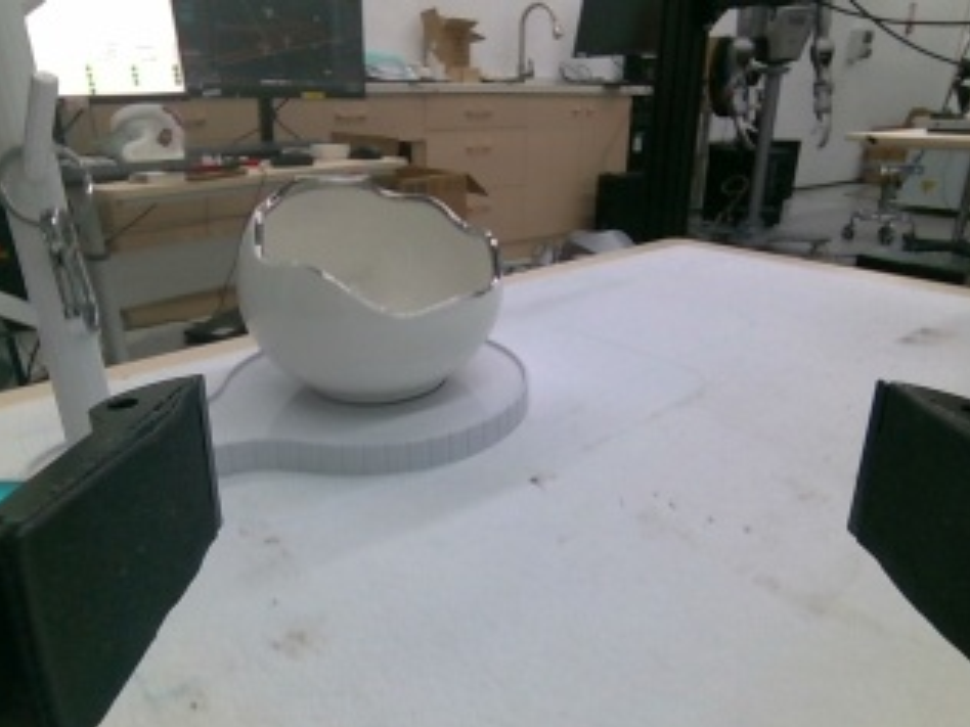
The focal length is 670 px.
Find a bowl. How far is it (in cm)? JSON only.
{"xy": [369, 277], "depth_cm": 39.3}
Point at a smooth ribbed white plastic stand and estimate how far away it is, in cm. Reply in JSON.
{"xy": [283, 427], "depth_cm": 31.4}
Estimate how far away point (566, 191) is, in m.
3.415
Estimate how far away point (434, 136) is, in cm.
285.4
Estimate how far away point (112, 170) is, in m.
1.430
